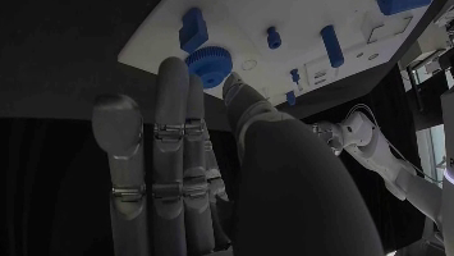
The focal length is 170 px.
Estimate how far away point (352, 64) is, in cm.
29.8
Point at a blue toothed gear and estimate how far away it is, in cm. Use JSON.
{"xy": [214, 64], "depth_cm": 18.4}
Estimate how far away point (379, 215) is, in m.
1.092
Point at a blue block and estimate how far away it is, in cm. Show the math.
Pixel: (192, 33)
Edges: (193, 8), (193, 50)
Span in pixels = 50 - 8 = 42 px
True span ≈ 3.1 cm
Depth = focal length * true span / span in pixels = 170 * 3.1 / 42 = 12.5 cm
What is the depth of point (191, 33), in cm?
12.2
